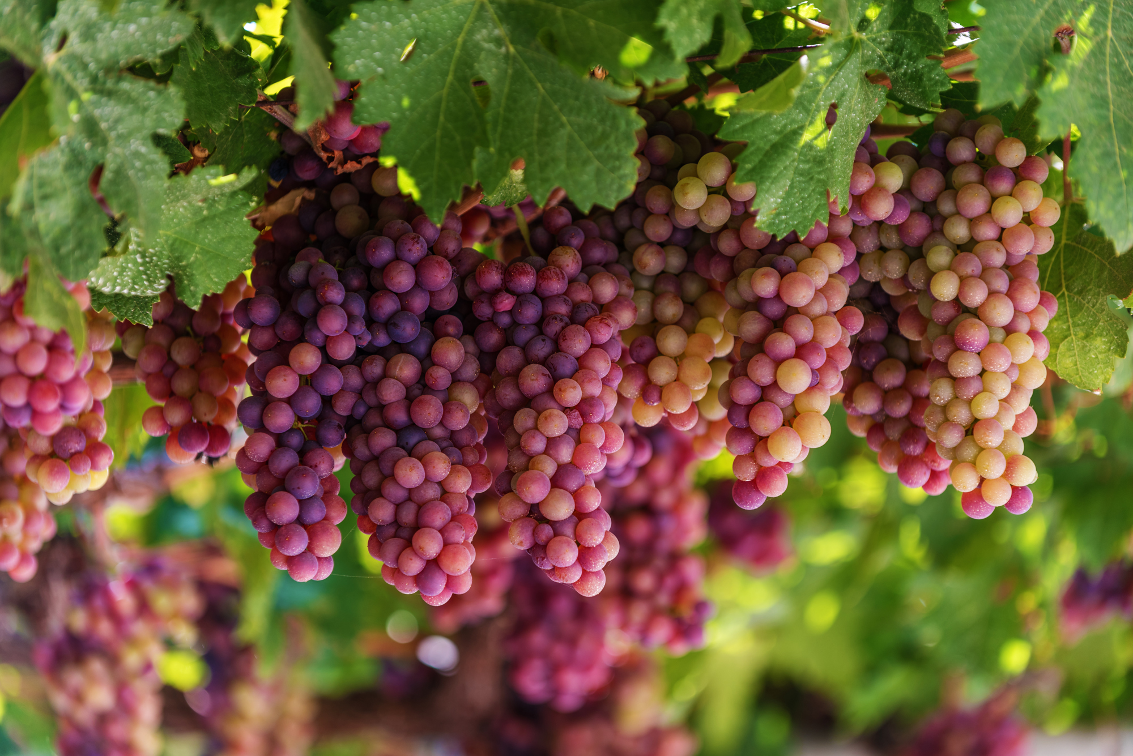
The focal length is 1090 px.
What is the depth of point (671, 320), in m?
0.52
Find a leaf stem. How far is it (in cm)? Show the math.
Position in the image: (1066, 173)
Edge pixels: (1066, 131), (1067, 206)
Apparent size = √((1067 - 1066)² + (206 - 131)²) = 75 px
Real size ≈ 3.6 cm
Depth = focal length · real size / apparent size = 1090 · 3.6 / 75 = 52.3 cm
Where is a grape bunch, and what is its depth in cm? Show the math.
Position in the image: (362, 383)
Edge pixels: (332, 169), (396, 586)
Apparent size = √((396 - 332)² + (586 - 169)²) = 422 px
Real size ≈ 18.1 cm
Depth = focal length · real size / apparent size = 1090 · 18.1 / 422 = 46.8 cm
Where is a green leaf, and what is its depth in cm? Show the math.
Position in the image: (186, 241)
Edge pixels: (111, 310), (248, 195)
Apparent size = √((248 - 111)² + (310 - 195)²) = 179 px
Real size ≈ 7.8 cm
Depth = focal length · real size / apparent size = 1090 · 7.8 / 179 = 47.5 cm
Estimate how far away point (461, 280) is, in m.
0.50
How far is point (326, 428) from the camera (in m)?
0.47
